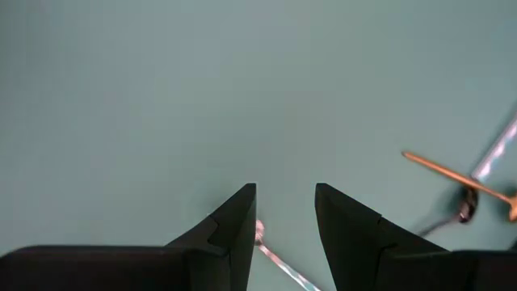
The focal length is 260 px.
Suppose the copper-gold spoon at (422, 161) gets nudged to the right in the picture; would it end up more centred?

no

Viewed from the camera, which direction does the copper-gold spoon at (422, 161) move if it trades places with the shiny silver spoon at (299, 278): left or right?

left

